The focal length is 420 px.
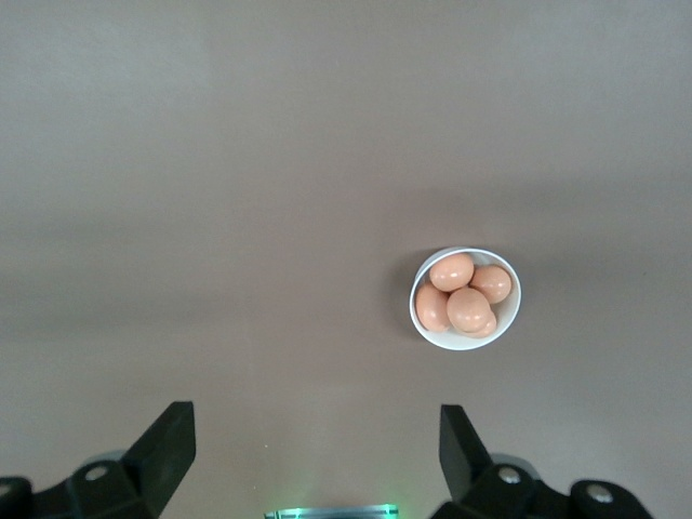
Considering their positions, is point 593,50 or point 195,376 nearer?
point 593,50

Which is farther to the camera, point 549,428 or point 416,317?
point 549,428

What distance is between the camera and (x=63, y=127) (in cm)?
42.5

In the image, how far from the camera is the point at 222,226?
0.461 m

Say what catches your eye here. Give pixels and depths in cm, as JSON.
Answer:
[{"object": "bowl", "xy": [465, 298], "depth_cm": 41.5}]

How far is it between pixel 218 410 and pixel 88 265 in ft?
0.786

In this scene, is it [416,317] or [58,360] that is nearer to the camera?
[416,317]

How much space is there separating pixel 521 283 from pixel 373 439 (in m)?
0.282

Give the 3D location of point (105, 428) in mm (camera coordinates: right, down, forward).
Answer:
(-324, 223, 553)

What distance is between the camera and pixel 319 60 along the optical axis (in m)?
0.405

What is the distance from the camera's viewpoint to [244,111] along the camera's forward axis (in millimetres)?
421

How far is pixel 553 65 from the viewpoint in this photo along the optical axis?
40.9cm

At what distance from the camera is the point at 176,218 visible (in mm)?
458

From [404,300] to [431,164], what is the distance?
0.516ft

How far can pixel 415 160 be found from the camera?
1.439 ft

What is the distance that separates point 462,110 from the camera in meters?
0.422

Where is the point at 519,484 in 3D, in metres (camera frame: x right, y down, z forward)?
(0.041, 0.054, 0.100)

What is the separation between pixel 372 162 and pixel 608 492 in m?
0.380
